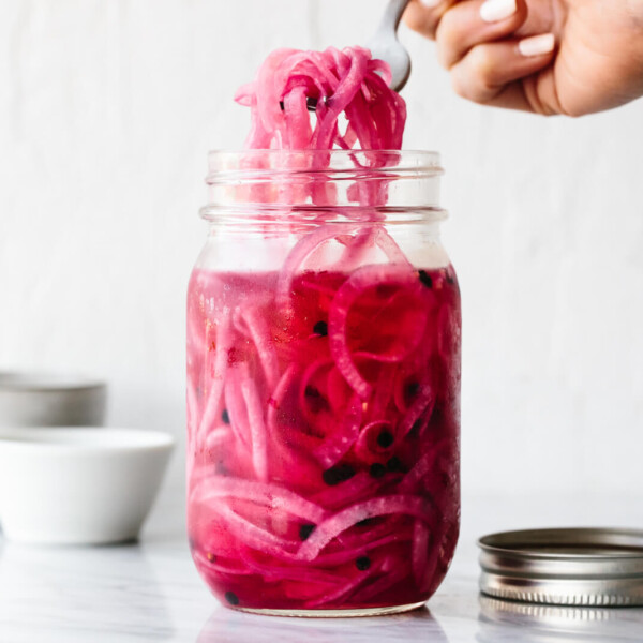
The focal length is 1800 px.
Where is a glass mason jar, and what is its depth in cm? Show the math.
Position in the image: (323, 385)
Endpoints: (323, 153), (323, 613)
Apparent size = 613 - 153 = 460 px
Physical size ≈ 13.0 cm
Distance from the camera = focal length × physical size / apparent size = 1800 × 13.0 / 460 = 50.9 cm
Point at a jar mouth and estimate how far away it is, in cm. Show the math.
Position in the image: (325, 183)
Endpoints: (207, 183), (438, 183)
Apparent size = 438 - 207 = 231 px
Physical size ≈ 6.6 cm
Distance from the camera = focal length × physical size / apparent size = 1800 × 6.6 / 231 = 51.4 cm
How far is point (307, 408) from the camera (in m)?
0.501
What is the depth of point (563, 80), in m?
0.656
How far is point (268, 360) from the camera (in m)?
0.505
